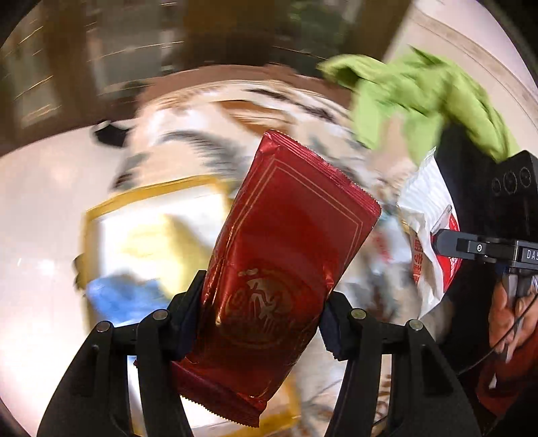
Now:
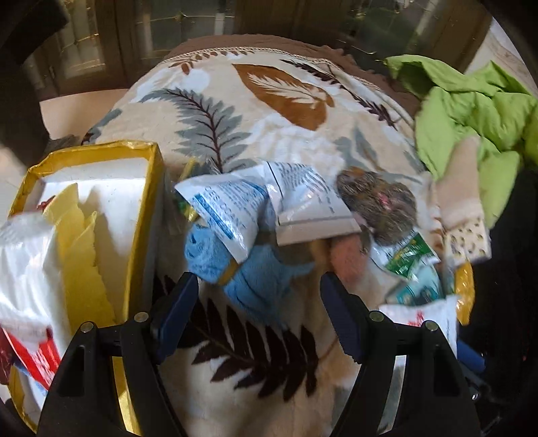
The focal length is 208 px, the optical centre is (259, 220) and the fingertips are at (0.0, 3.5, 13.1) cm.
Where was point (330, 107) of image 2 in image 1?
[290, 124]
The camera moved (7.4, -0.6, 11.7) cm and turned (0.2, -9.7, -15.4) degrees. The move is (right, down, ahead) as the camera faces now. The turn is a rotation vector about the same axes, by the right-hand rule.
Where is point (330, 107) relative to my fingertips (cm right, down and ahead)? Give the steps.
Match in image 1: (290, 124)
Lens distortion: too large to triangulate
Depth by eye ≈ 22.0 cm
Right of the camera ≈ 8.9 cm
Down from the camera ≈ -14.0 cm
Offset = (right, down, depth) - fingertips = (8.9, -14.0, 22.0) - (0.0, 3.5, 13.1) = (8.9, -17.5, 8.9) cm
Between the fingers? no
